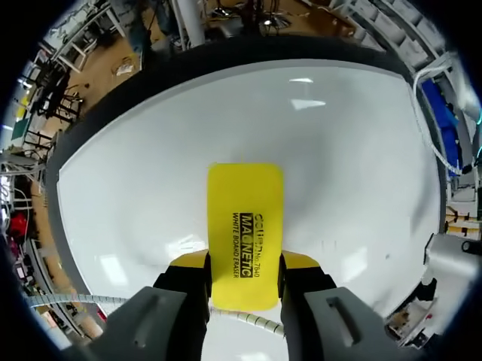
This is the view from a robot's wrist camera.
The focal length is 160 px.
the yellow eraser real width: 44 millimeters
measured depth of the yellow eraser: 92 millimeters
